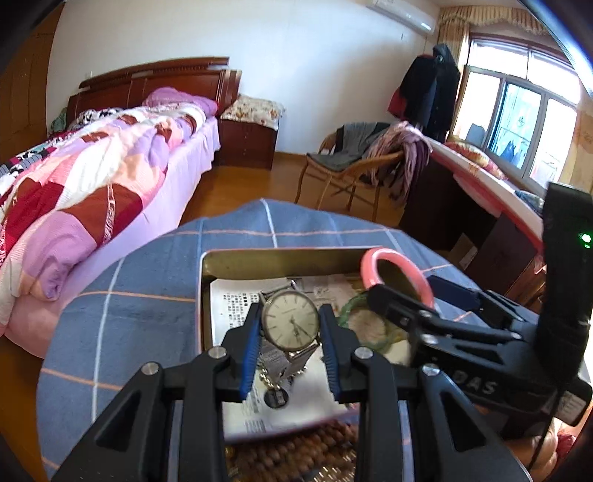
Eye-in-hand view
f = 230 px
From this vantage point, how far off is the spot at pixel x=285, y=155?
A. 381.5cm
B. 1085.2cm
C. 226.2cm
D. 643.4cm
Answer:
C
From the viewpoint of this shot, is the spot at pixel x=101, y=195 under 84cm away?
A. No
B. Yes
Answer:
B
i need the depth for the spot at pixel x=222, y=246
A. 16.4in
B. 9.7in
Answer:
B
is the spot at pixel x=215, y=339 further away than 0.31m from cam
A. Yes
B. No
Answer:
B
